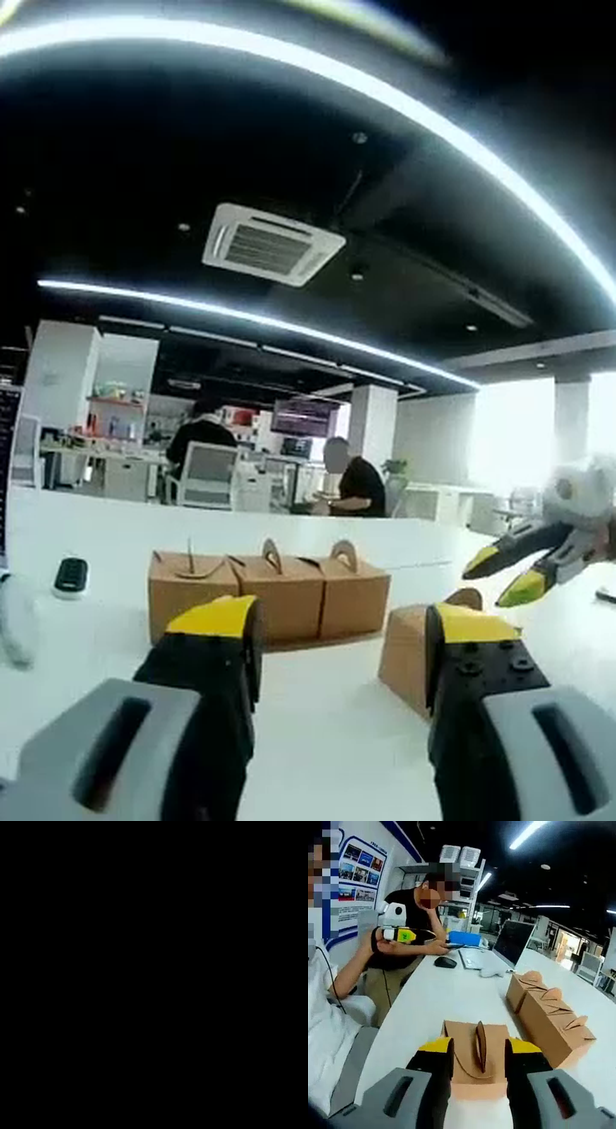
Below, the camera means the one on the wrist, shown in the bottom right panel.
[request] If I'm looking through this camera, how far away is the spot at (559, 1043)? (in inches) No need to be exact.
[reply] It's about 7 in away.
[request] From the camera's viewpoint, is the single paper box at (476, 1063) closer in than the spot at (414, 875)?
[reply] yes
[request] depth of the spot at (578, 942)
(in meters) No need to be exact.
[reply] Maybe 3.66 m.
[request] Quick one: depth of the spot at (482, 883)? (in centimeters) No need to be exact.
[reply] Roughly 391 cm.
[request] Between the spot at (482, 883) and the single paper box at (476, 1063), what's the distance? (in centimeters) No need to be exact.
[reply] Close to 506 cm.
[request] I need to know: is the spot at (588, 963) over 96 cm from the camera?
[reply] yes
